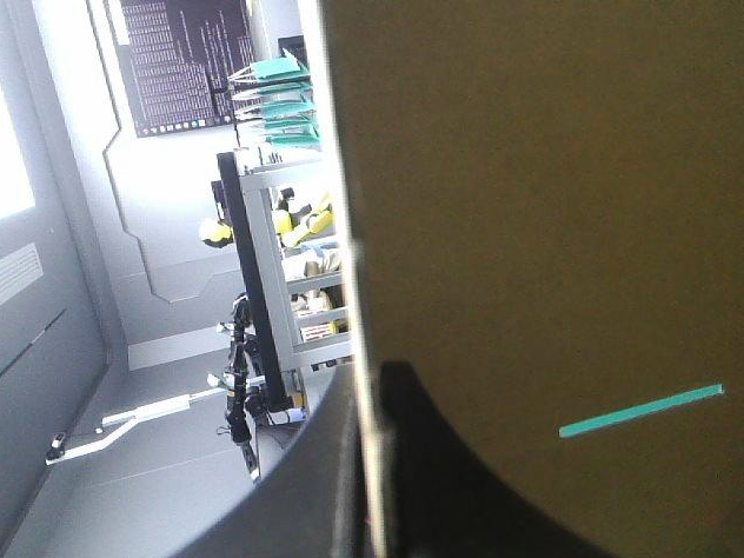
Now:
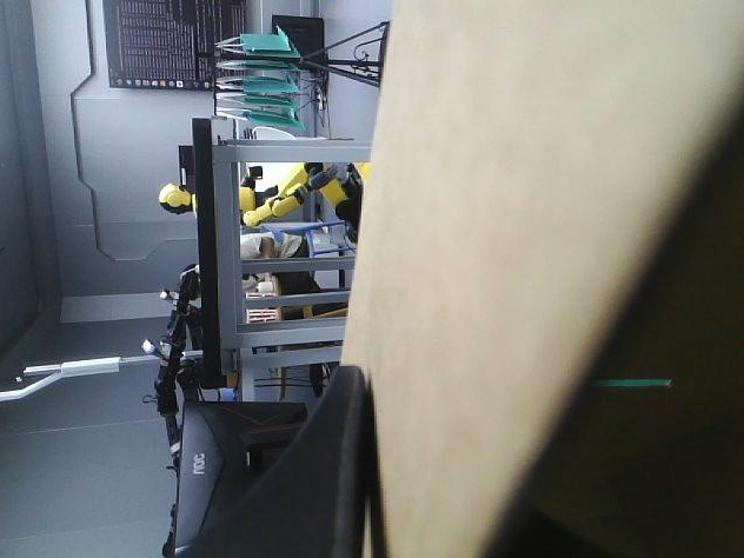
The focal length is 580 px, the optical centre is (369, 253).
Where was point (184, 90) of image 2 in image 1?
[206, 127]
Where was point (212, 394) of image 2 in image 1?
[281, 417]
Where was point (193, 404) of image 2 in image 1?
[264, 429]
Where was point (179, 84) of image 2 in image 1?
[201, 123]
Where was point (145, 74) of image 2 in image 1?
[168, 120]
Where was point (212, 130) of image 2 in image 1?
[237, 161]
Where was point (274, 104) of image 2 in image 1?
[294, 124]
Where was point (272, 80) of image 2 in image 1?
[288, 102]
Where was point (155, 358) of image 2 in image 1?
[222, 390]
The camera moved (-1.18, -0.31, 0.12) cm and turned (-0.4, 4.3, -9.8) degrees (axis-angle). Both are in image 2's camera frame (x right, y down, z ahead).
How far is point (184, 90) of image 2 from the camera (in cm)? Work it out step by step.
Match in image 1: (206, 127)
Lens distortion: small
Without the rotation = (206, 127) rotated by (0.4, -4.3, 9.8) degrees = (183, 89)
Parallax in x = 183 − 184 = -1 px, too small to triangulate
Estimated depth ≈ 638.2 cm
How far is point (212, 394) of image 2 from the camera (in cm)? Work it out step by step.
Match in image 1: (281, 417)
Lens distortion: small
Without the rotation = (281, 417) rotated by (0.4, -4.3, 9.8) degrees = (209, 394)
Parallax in x = 209 − 212 = -3 px, too small to triangulate
Estimated depth ≈ 240.9 cm
